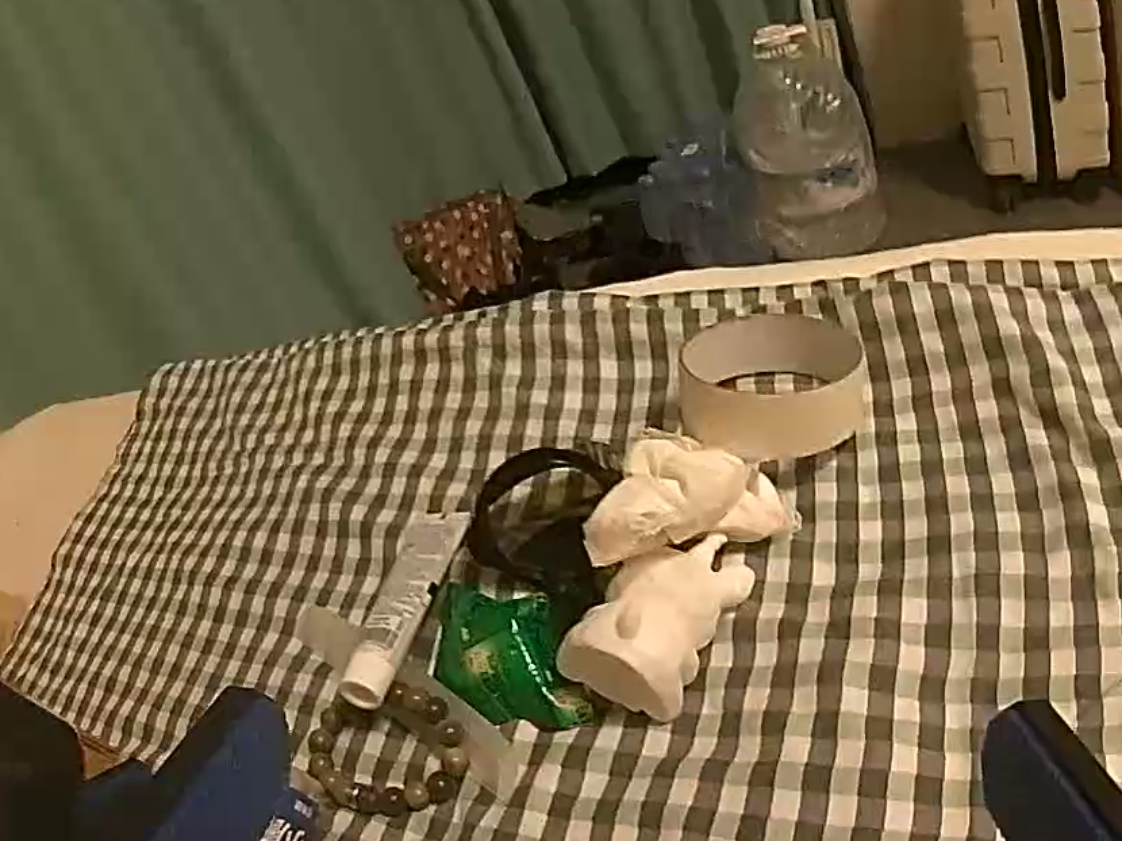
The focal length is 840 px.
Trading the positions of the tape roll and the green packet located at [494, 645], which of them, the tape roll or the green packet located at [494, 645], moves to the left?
the tape roll
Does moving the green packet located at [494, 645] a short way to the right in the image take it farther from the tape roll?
no
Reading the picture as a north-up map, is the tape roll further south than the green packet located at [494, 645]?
no
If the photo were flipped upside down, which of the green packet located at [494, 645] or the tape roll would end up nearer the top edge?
the green packet
